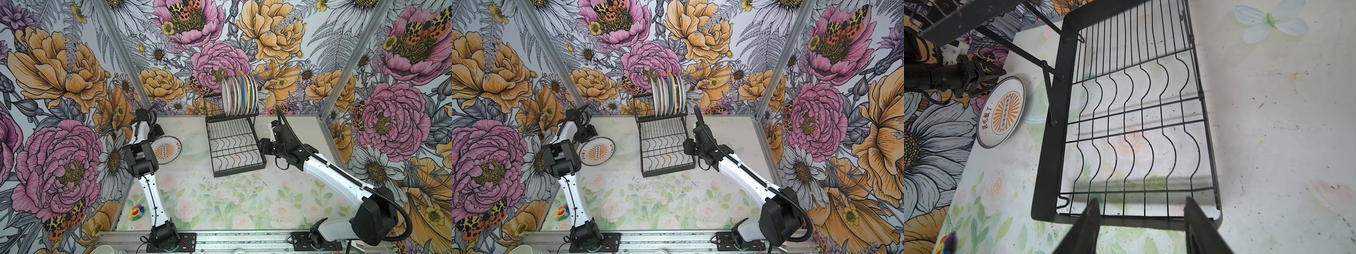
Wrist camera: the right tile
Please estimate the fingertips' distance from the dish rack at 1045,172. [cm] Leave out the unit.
27.5
